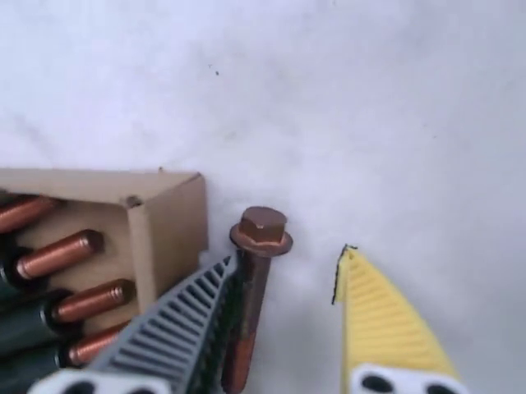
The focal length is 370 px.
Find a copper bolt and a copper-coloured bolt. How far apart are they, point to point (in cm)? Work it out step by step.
Copper bolt: pixel (66, 252), depth: about 13.3 cm
Copper-coloured bolt: pixel (26, 209), depth: about 13.2 cm
Difference in the image plane: about 2.1 cm
Depth difference = 13.3 - 13.2 = 0.1 cm
Distance = sqrt(difference in the image plane^2 + depth difference^2) = sqrt(2.1^2 + 0.1^2) = 2.1 cm
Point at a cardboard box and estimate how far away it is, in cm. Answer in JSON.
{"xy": [167, 244], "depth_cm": 11.2}
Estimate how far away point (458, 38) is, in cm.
10.7
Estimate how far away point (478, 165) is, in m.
0.12
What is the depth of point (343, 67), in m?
0.12
